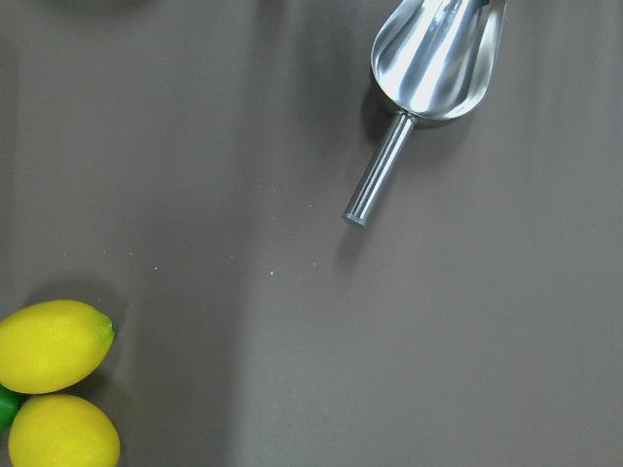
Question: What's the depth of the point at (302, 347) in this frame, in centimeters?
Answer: 38.2cm

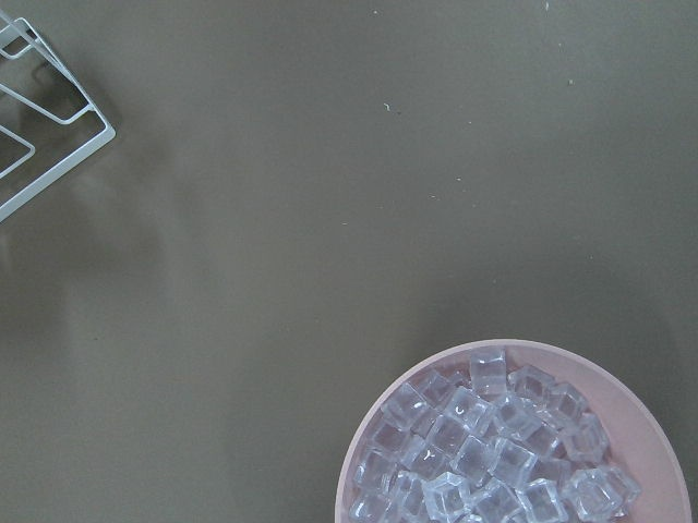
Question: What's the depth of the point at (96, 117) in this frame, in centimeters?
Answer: 42.1cm

